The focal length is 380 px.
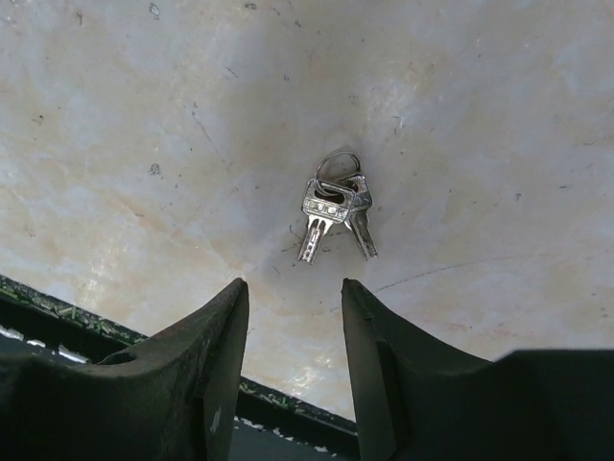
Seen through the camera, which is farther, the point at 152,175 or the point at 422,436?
the point at 152,175

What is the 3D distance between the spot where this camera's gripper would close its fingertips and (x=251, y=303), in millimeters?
36

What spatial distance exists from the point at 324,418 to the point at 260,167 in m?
0.17

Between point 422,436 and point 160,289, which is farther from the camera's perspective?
point 160,289

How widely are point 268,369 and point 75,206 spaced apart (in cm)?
12.2

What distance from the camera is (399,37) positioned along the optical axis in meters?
0.12

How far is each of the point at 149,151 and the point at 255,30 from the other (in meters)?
0.06

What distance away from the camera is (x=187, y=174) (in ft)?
0.46

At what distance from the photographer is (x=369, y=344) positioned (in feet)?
0.29

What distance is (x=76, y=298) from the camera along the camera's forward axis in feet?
0.56

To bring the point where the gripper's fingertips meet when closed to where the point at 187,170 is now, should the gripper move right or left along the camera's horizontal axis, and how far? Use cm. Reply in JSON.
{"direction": "left", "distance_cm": 4.0}

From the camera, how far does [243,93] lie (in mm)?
124

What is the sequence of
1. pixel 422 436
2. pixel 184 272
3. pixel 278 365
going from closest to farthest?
1. pixel 422 436
2. pixel 184 272
3. pixel 278 365

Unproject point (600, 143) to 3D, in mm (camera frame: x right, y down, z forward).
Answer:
(107, -33, 135)

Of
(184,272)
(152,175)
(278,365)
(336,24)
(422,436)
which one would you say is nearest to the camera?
(422,436)

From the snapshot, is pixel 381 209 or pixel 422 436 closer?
pixel 422 436

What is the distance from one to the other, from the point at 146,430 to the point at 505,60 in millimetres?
138

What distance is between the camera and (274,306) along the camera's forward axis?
0.577ft

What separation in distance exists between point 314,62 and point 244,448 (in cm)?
22.9

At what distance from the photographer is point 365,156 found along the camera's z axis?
13.7 cm

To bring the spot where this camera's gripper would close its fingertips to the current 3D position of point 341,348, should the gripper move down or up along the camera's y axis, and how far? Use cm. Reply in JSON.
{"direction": "down", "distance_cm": 3.8}

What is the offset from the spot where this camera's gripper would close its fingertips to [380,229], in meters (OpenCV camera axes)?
(0.034, -0.022, 0.005)

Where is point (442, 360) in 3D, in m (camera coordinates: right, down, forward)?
(0.025, 0.023, 0.068)

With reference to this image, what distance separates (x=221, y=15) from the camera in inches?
4.39

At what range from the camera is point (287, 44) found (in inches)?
4.57

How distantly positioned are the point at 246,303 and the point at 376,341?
0.07 m

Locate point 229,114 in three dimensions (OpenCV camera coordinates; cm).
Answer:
(-2.6, -4.0, 12.8)
